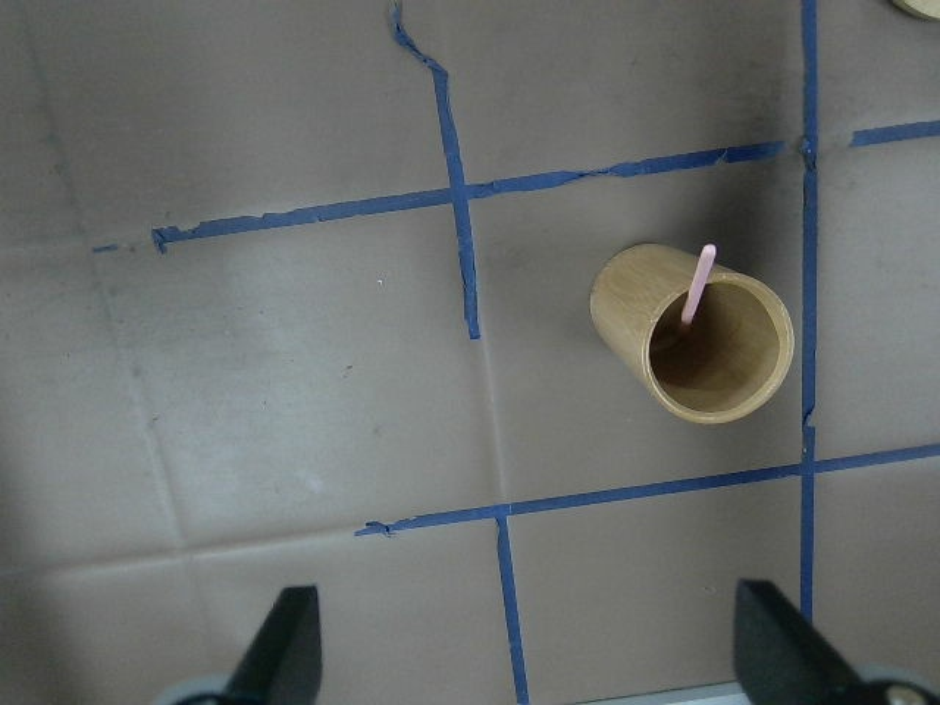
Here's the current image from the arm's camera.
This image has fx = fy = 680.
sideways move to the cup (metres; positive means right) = +0.137
